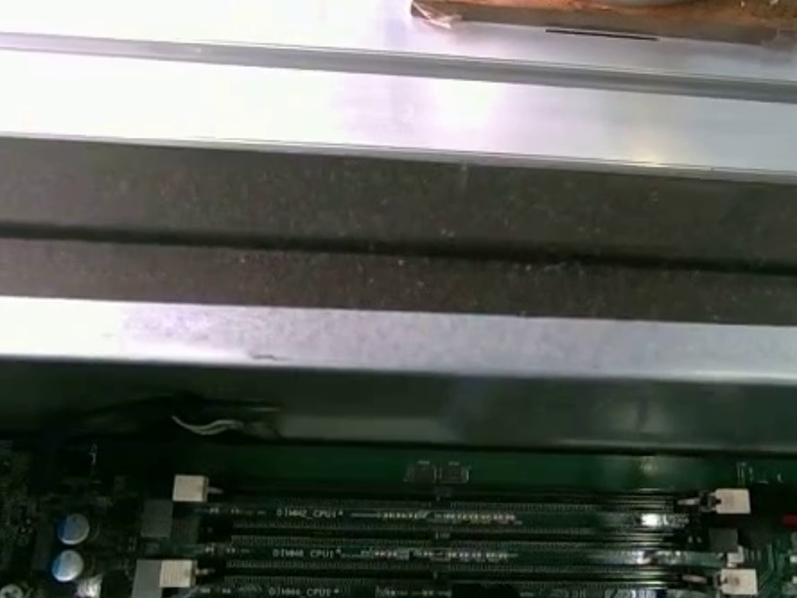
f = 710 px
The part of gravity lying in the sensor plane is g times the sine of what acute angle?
Roughly 17 degrees.
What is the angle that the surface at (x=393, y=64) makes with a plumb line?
Roughly 90 degrees.
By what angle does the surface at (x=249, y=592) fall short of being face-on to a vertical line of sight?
Roughly 7 degrees.
